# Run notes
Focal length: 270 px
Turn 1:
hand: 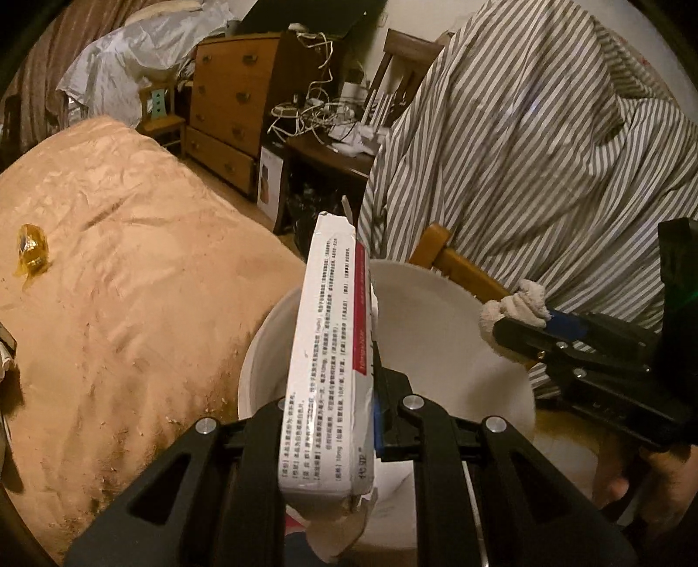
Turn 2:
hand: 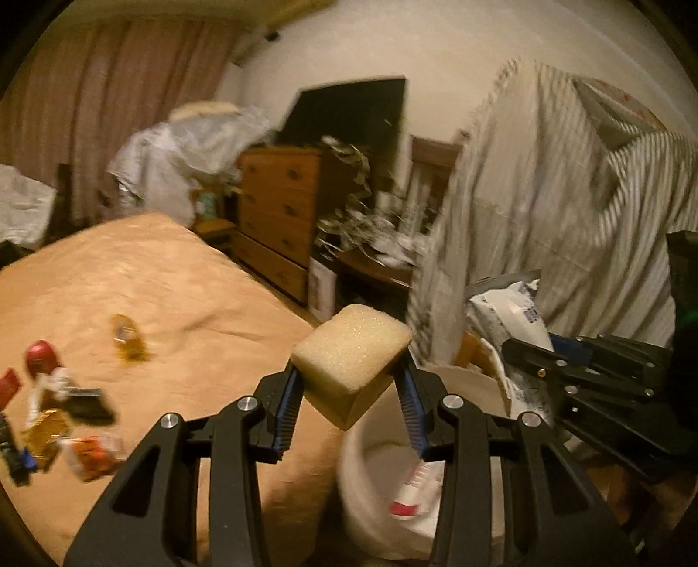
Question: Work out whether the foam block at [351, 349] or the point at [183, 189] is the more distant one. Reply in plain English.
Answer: The point at [183, 189], it's more distant.

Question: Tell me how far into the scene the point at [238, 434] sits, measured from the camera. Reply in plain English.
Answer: The depth is 5.9 centimetres.

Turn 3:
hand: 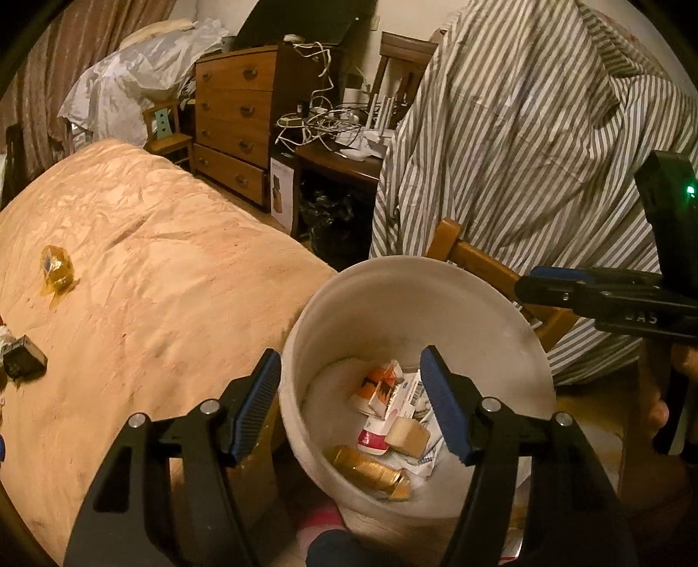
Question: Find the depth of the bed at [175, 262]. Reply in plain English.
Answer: 25.0 centimetres.

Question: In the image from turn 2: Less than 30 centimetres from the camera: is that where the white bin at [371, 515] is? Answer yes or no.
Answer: Yes.

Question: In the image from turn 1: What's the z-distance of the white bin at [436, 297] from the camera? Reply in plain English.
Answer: It's about 29.1 centimetres away.

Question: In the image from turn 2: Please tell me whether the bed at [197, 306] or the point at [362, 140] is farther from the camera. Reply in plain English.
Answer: My answer is the point at [362, 140].

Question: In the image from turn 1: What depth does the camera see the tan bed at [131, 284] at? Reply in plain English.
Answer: 18.9 centimetres, roughly.

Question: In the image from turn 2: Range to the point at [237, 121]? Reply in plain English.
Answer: 169.0 centimetres from the camera.

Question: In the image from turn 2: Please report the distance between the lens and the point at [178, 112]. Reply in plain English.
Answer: The depth is 156.8 centimetres.

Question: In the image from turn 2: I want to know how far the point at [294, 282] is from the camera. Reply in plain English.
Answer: About 142.7 centimetres.

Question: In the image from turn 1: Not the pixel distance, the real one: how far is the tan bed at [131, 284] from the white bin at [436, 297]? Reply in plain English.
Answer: About 32.1 centimetres apart.

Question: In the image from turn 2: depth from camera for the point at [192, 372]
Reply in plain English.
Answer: That's 30.4 centimetres.

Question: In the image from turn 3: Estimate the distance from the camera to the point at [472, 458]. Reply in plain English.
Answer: Roughly 6.0 centimetres from the viewpoint.

